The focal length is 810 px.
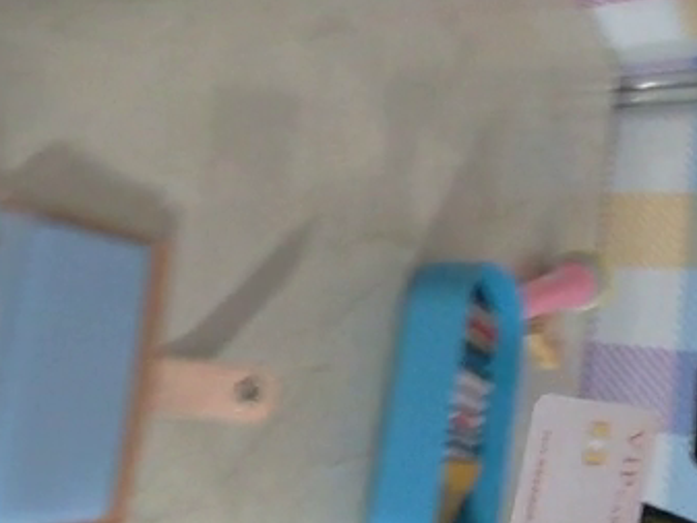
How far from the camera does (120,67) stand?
11.31 inches

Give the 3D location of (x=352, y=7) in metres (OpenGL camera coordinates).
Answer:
(0.002, 0.133, -0.421)

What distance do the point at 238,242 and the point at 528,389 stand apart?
40.3cm

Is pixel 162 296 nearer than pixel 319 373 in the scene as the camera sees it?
Yes

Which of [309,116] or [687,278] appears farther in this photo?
[687,278]

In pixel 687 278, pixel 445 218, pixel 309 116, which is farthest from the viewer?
pixel 687 278

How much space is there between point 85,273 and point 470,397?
0.980 ft

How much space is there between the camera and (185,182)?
1.047 feet

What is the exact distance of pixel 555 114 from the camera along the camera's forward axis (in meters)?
0.721

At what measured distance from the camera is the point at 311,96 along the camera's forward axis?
39.1 centimetres

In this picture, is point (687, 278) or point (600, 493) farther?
point (687, 278)

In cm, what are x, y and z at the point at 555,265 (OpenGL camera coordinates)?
(18.4, -0.3, -73.1)

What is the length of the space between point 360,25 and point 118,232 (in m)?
0.202

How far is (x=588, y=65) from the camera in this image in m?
0.809

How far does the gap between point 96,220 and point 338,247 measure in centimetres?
15.9

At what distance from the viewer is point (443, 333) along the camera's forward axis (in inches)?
17.78

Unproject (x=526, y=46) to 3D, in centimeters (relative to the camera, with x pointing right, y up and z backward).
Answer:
(14.3, 17.3, -65.1)

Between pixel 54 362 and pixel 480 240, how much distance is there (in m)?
0.377

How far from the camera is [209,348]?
33.6 cm

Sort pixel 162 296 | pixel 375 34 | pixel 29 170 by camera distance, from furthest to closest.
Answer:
pixel 375 34 > pixel 162 296 > pixel 29 170

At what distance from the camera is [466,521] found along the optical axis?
51.3 cm

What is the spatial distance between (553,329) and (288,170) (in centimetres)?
38.9

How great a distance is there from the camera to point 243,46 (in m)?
0.345
